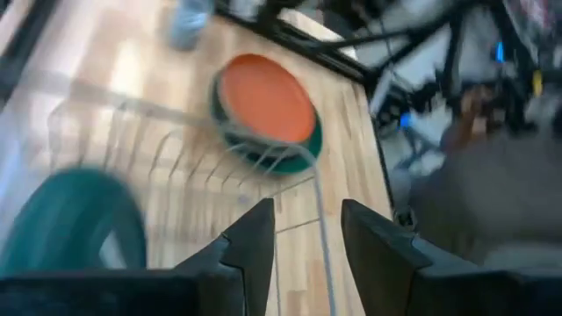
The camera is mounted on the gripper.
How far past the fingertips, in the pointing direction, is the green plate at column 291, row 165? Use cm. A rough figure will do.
Approximately 39 cm.
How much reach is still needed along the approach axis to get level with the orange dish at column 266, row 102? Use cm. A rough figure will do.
Approximately 43 cm.
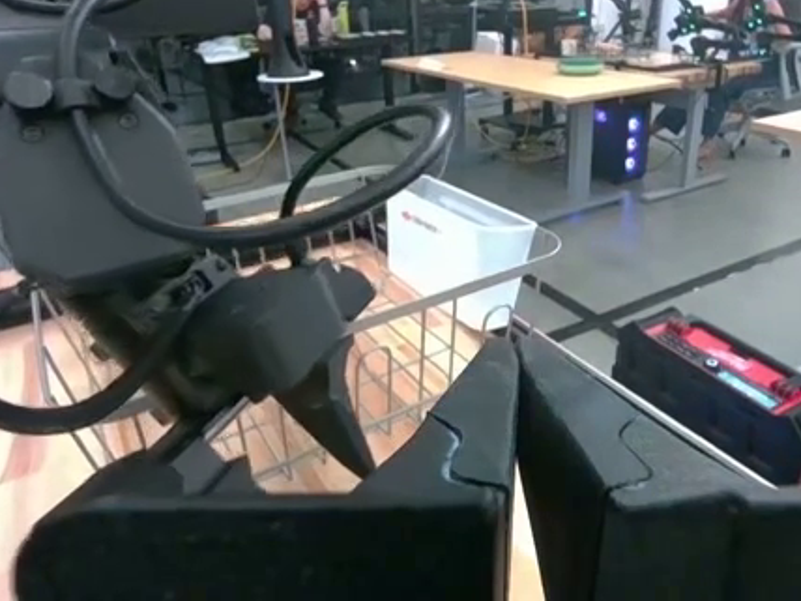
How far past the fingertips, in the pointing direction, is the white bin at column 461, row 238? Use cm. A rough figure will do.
Approximately 41 cm.
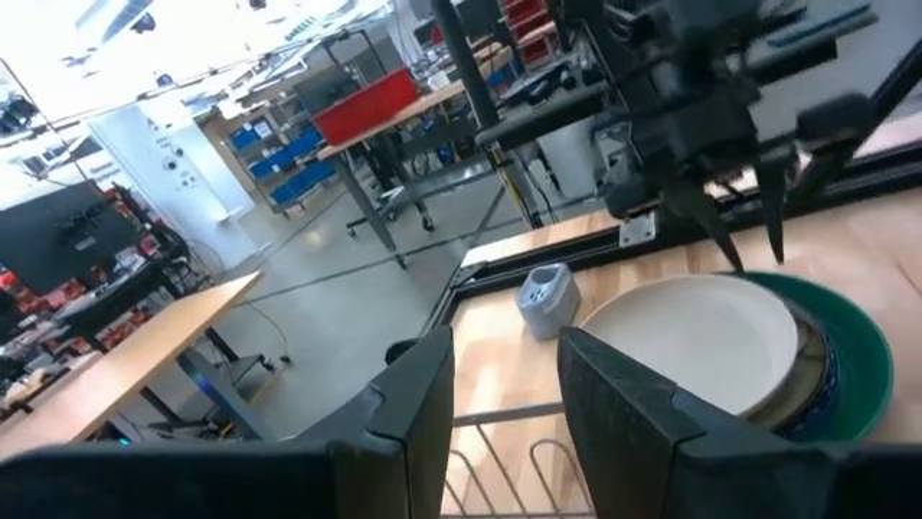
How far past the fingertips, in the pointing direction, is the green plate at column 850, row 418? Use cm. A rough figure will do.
Approximately 17 cm.
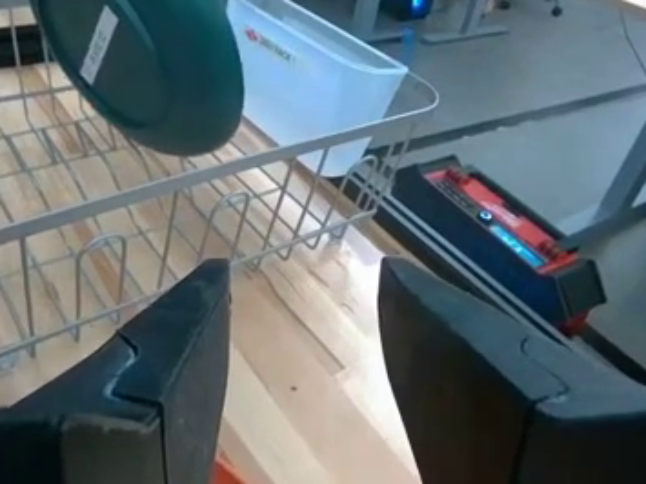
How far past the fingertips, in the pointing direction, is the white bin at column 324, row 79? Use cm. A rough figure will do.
Approximately 36 cm.
